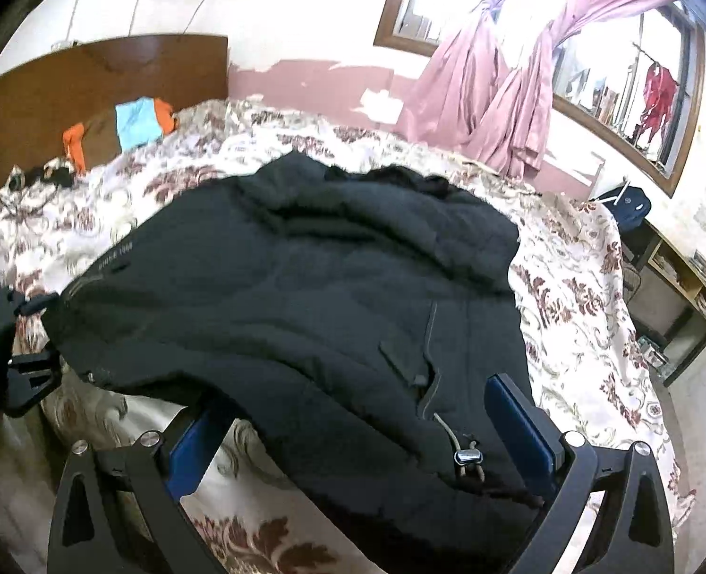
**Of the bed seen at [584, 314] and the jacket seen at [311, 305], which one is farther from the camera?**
The bed.

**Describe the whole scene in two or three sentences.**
A black jacket is spread out on a bed covered with a white floral-patterned sheet, with two gripper fingers in the foreground. Behind it are a dark wooden headboard, a wall with patchy pink and white paint, and a window with pink curtains. A desk with shelves stands to the right of the bed.

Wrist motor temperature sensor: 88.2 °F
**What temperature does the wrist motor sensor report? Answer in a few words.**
88.2 °F

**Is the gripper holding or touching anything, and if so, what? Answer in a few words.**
Apparently the black garment's lower edge

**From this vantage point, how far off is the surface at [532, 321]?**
16.7 inches.

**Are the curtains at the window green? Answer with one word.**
No

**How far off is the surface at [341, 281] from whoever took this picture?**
12.5 inches.

